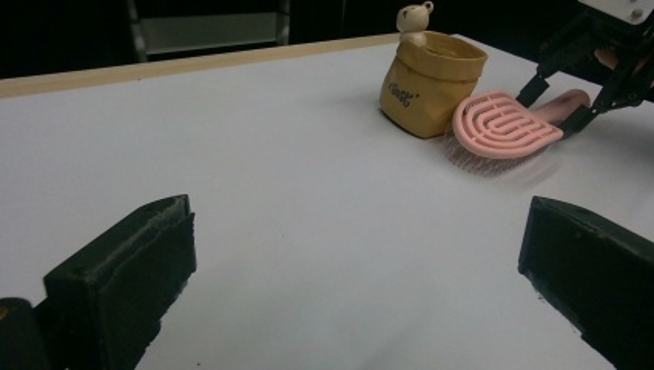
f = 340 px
### Say which is nearer to the lens: the small yellow pouch seen at <428, 85> or the point at <313, 34>.
the small yellow pouch seen at <428, 85>

### What distance is there between the pink vented hairbrush seen at <500, 122> and the small yellow pouch seen at <428, 85>?
73 mm

### Which is nearer to us in this shot, the pink vented hairbrush seen at <500, 122> or the point at <128, 25>?
the pink vented hairbrush seen at <500, 122>

### I want to know how far the point at <494, 312> is from the point at <532, 321>.
21 mm

